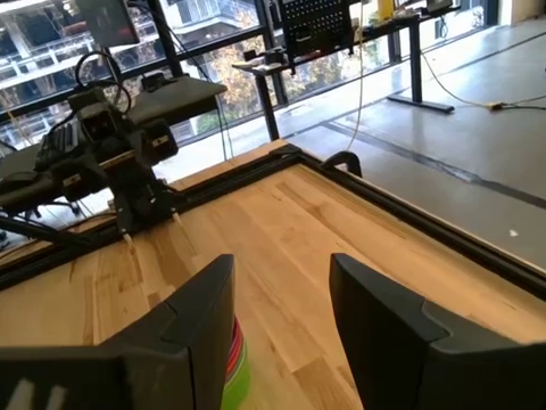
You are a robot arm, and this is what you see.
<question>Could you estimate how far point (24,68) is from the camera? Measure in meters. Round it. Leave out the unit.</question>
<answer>3.12</answer>
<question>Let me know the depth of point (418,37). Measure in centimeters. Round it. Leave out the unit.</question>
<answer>329</answer>
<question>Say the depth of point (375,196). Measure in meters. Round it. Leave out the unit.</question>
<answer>0.66</answer>
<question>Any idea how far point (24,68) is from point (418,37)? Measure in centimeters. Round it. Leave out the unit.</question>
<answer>349</answer>
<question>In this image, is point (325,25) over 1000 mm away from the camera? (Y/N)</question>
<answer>Y</answer>
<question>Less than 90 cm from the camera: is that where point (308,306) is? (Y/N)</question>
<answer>Y</answer>
